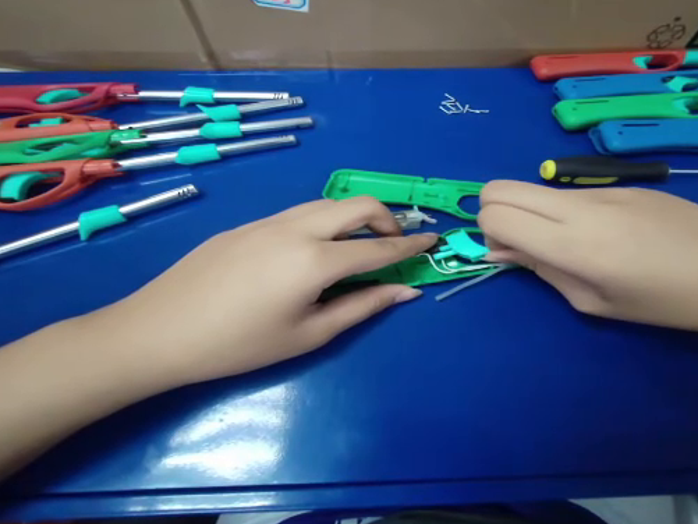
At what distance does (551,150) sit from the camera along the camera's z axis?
1.001 ft

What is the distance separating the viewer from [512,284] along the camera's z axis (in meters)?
0.24

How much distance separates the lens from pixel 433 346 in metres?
0.25

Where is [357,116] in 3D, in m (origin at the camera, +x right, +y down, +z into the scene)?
(0.007, -0.151, 0.334)

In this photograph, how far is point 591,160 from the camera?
266 millimetres

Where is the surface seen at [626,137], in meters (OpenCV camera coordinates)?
(0.192, -0.112, 0.277)

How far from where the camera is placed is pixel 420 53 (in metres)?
0.35

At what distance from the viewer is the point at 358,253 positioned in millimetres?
204

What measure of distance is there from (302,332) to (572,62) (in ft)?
1.18

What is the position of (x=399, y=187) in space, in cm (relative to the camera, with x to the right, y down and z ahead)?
(3.4, -6.6, 28.6)

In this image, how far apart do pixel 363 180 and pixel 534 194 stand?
132 mm

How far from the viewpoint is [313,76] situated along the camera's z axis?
37.8 centimetres

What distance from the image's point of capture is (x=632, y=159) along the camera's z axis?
0.27 metres

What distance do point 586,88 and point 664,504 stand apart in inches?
16.78

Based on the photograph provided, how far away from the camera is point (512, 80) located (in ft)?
1.14
